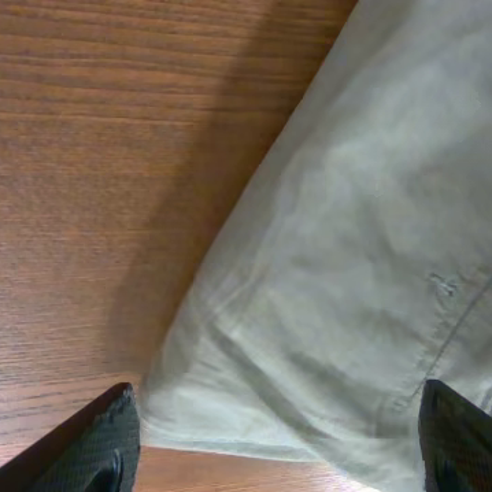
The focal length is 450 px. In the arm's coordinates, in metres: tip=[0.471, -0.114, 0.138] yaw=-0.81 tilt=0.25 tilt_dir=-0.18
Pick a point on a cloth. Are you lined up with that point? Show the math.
Cloth: pixel (474, 219)
Going straight down, the gripper lands at: (225, 229)
Gap right in the image ≈ 0.144 m
Gap up in the image ≈ -0.001 m
Image right, in the arm's axes = (cos(yaw), sin(yaw)) = (cos(-0.81), sin(-0.81)) = (0.689, -0.724)
Image up, in the arm's axes = (-sin(yaw), cos(yaw)) = (0.724, 0.689)
Move = gap right × image right + gap up × image up = 0.144 × (0.689, -0.724) + (-0.001) × (0.724, 0.689) = (0.098, -0.105) m
Goal = tip + move = (0.471, -0.114) + (0.098, -0.105) = (0.569, -0.219) m
Length of the move = √(0.098² + (-0.105)²) = 0.144 m
Lined up (within 0.02 m)? 0.144 ≥ 0.02, so no
